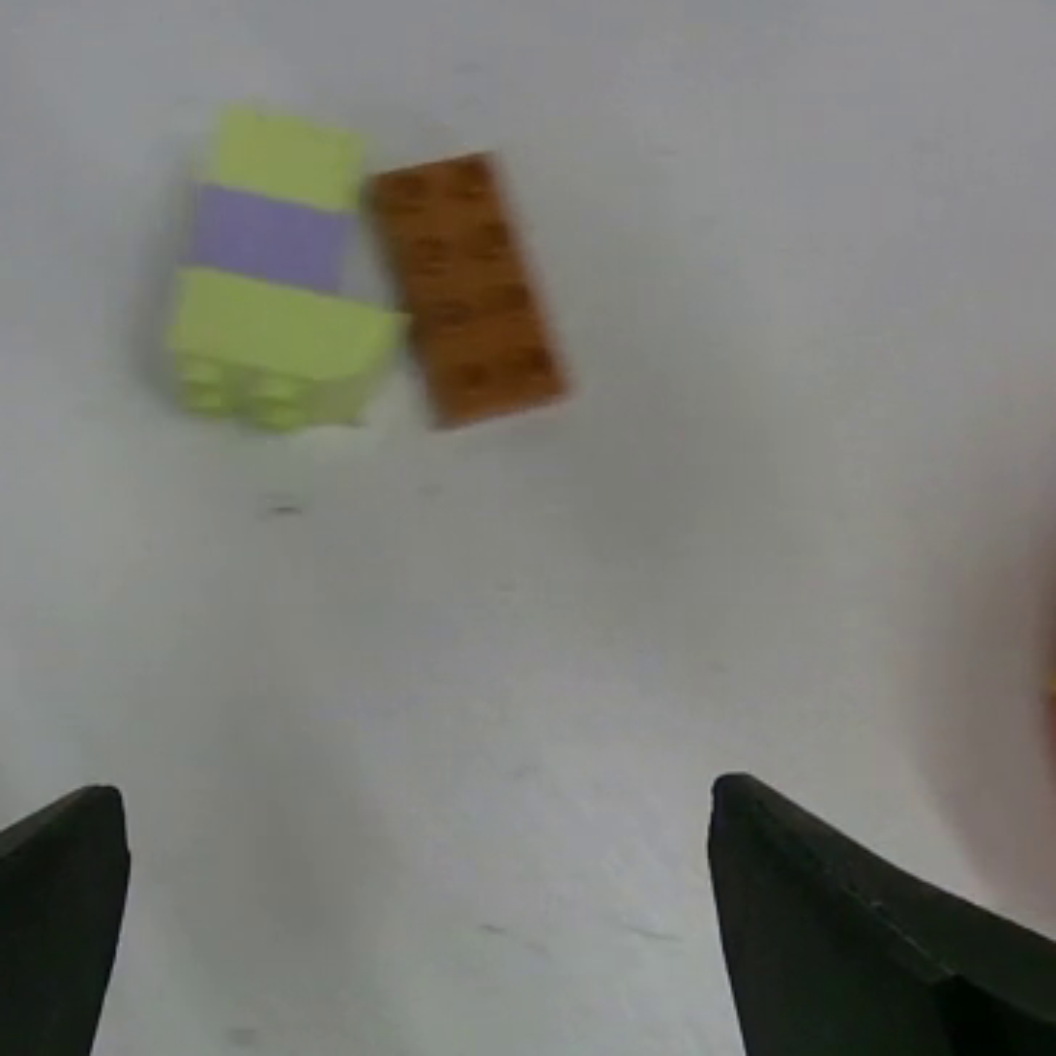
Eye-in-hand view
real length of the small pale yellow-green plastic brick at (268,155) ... 32 mm
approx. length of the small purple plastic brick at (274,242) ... 32 mm
